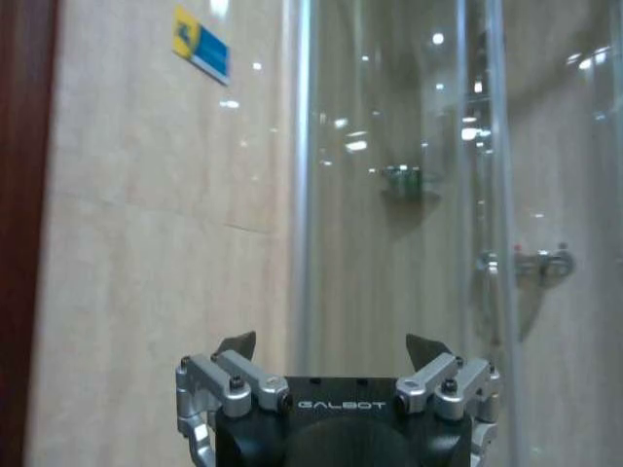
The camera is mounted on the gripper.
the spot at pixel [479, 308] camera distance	0.62m
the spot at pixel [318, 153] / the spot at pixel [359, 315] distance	0.32m
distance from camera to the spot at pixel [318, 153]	0.82m
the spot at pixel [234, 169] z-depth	0.65m
